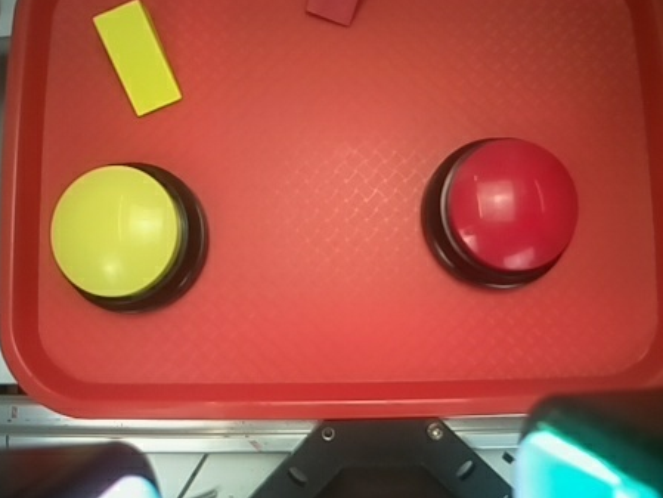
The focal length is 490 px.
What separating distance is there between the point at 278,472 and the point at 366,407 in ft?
0.207

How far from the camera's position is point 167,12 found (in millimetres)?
314

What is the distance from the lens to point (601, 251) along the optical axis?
0.950ft

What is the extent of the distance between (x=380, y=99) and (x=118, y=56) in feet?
0.529

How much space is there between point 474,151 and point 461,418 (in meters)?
0.154

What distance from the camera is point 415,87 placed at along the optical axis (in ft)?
0.998

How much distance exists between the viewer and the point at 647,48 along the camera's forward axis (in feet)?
0.979

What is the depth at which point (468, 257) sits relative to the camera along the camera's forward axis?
271 mm

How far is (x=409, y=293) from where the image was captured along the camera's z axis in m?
0.288

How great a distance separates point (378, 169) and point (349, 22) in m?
0.092

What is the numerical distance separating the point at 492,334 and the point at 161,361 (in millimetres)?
197

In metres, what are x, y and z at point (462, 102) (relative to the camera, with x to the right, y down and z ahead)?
(0.080, -0.090, 0.303)

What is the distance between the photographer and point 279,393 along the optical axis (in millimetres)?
276

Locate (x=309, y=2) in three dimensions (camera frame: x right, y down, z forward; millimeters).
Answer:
(-14, -151, 308)

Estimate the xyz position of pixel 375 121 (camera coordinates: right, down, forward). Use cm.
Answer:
(2.7, -7.7, 30.2)

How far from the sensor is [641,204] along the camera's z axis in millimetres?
293

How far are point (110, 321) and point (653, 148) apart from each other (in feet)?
1.138

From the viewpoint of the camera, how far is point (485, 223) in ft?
0.863
